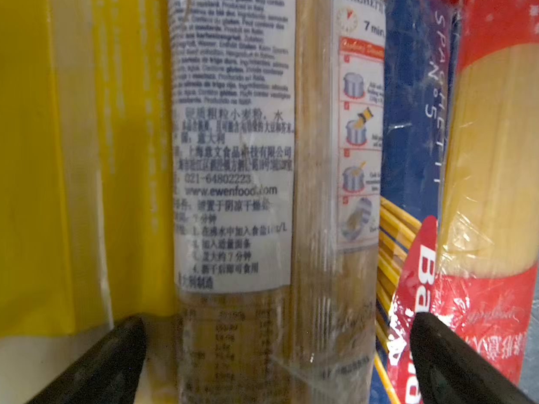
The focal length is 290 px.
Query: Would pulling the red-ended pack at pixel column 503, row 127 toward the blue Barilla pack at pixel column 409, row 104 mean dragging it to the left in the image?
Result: yes
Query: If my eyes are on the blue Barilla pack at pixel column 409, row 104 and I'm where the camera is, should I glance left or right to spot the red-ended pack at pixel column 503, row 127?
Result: right
